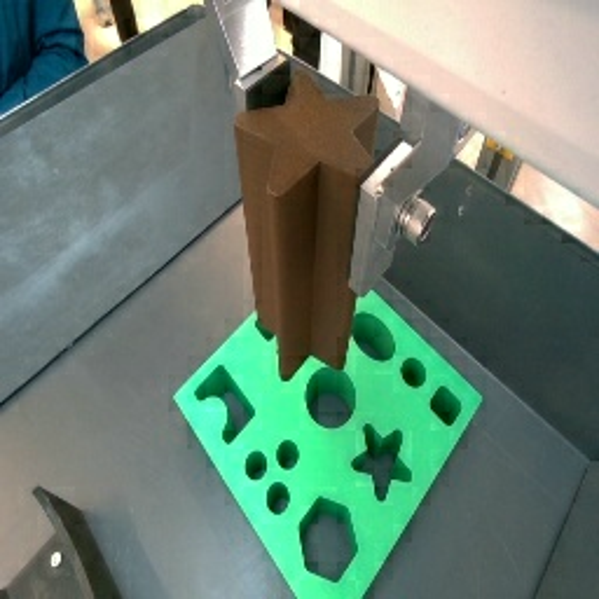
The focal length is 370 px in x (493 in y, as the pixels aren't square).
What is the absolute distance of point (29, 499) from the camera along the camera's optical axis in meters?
0.389

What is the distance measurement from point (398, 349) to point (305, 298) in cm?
26.5

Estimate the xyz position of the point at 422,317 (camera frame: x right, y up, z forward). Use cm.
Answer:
(16.5, -1.7, 46.3)

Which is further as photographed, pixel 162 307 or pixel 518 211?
pixel 162 307

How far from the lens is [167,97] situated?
512 millimetres

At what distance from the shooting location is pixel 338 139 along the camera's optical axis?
0.120 meters

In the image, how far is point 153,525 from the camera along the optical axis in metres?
0.373

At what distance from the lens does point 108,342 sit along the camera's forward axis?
1.549 feet

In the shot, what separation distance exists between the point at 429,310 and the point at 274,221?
38.5 centimetres

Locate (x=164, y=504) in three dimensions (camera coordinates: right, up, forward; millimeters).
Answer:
(-134, -162, 382)

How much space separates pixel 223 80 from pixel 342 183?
50.4cm

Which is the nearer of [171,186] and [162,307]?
[162,307]

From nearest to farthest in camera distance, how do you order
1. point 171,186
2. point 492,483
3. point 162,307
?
point 492,483 → point 162,307 → point 171,186

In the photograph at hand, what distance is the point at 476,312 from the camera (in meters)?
0.409

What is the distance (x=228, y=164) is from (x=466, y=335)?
384 mm

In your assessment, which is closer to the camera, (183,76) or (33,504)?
(33,504)

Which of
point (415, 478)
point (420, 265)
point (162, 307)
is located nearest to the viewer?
point (415, 478)

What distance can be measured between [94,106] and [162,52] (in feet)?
0.348

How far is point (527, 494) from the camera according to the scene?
0.367 m

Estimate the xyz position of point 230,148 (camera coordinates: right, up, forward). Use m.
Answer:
(-0.097, 0.176, 0.566)

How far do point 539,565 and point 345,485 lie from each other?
19.3 cm

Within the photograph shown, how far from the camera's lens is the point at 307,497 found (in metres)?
0.331

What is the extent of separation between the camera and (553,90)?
6.1cm
